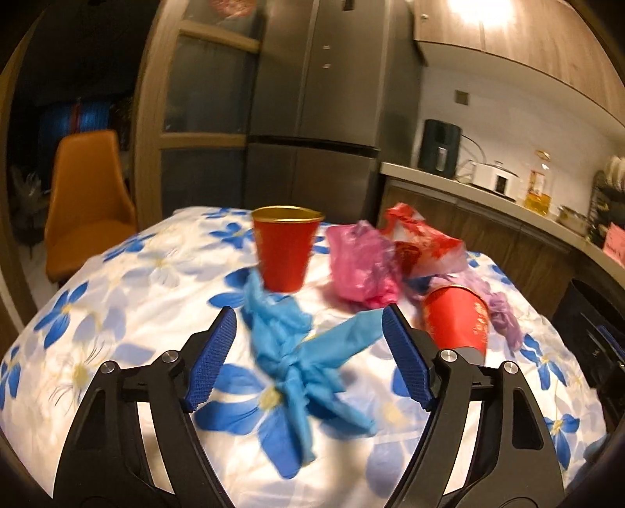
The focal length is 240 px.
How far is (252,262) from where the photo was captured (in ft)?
1.003

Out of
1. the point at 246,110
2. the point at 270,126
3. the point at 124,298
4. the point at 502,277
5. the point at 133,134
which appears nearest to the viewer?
the point at 124,298

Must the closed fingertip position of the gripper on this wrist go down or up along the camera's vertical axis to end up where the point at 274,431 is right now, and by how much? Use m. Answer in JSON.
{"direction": "down", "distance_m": 0.077}

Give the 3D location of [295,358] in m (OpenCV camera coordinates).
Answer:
(-0.009, 0.072, 0.145)

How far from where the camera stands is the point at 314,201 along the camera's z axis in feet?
3.287

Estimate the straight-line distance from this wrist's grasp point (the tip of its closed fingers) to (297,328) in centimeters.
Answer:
4.7

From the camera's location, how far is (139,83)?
61.8cm

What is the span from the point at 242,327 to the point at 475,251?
921mm

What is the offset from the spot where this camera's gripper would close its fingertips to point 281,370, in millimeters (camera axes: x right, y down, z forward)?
(-18, 45, 11)

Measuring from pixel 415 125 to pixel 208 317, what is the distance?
1460 mm

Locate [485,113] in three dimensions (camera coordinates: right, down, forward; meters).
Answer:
(1.028, -0.797, 0.937)

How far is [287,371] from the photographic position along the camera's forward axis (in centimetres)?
13.9

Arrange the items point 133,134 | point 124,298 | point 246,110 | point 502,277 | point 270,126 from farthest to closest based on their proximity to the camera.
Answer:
point 246,110
point 270,126
point 133,134
point 502,277
point 124,298

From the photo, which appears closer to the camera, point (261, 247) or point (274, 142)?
point (261, 247)

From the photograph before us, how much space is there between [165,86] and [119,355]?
1076 mm

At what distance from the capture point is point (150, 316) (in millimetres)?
176

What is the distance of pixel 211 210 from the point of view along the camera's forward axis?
1.642 feet

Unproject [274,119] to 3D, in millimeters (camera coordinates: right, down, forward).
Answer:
(-171, -616, 1006)

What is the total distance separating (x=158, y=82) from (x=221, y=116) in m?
0.424

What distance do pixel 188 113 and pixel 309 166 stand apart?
2.125 ft

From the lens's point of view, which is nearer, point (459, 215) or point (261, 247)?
point (261, 247)

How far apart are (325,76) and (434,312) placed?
0.976 meters

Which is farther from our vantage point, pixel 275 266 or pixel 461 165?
pixel 461 165

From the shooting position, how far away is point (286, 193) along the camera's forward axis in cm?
107.7

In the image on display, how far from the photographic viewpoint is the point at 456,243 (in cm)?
23.0

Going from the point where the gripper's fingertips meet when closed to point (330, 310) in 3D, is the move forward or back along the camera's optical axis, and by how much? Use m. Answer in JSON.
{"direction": "forward", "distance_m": 0.110}

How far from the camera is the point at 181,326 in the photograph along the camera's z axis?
177 millimetres
